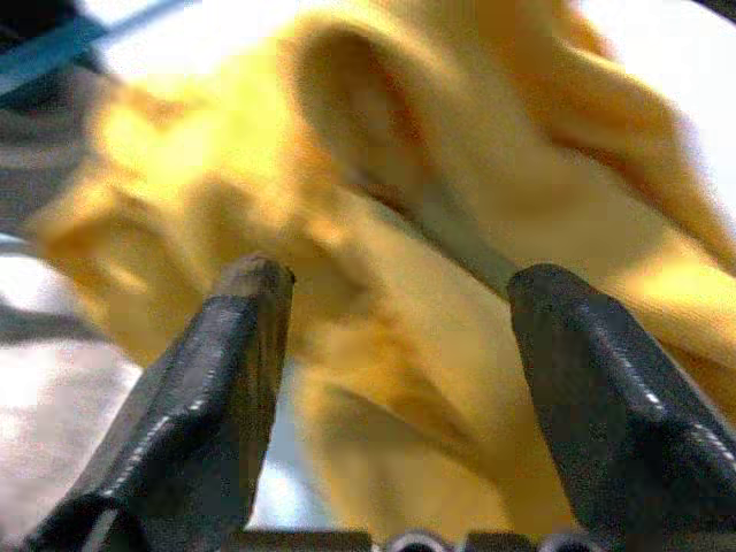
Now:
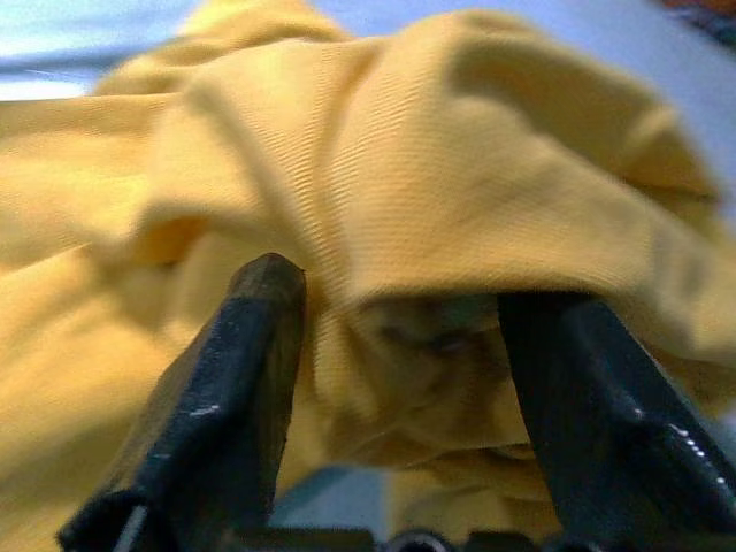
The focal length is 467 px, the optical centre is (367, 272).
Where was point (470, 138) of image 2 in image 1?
out of view
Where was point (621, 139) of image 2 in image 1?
out of view
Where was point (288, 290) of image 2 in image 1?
on the gripper
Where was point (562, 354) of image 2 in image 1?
on the gripper
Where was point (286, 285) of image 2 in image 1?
on the gripper
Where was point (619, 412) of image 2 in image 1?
on the gripper
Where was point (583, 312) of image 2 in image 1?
on the gripper
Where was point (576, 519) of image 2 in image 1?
on the gripper
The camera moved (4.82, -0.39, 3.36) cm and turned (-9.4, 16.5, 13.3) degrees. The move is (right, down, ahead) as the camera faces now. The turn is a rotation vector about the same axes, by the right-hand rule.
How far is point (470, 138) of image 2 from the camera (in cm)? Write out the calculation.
Same point in image 1: out of view, so can't triangulate
Depth by eye: about 7.5 cm
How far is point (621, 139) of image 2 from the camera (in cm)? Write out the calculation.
Same point in image 1: out of view, so can't triangulate
Depth by eye: about 11.0 cm
